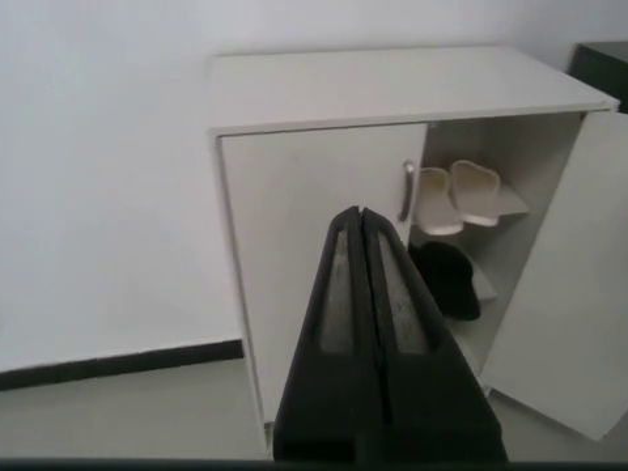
depth from camera for point 452,104
[a] 21 in
[b] 13 in
[a] 21 in
Which has the lower depth value, point 609,326 or point 504,329?
[a] point 609,326
[b] point 504,329
[a] point 609,326
Distance between point 199,81 and point 226,161 please
[a] 12 in
[b] 23 in
[a] 12 in
Checking: how far is point 172,138 from my camera right now?
[a] 89 in
[b] 52 in
[c] 152 in
[d] 31 in
[d] 31 in
Compare the depth of point 199,81 and point 226,161. Which is farther?
[a] point 226,161
[b] point 199,81
[b] point 199,81
How far from point 172,138 is point 94,199?
[a] 8 in
[b] 16 in
[a] 8 in
